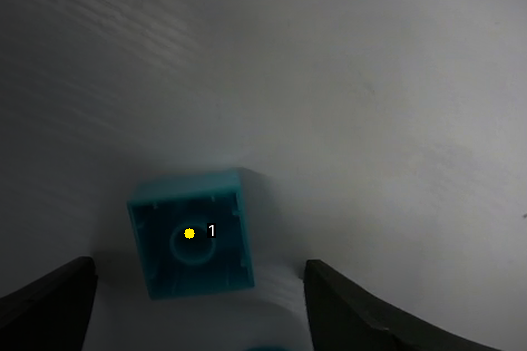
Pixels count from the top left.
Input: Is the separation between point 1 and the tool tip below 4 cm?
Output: Yes
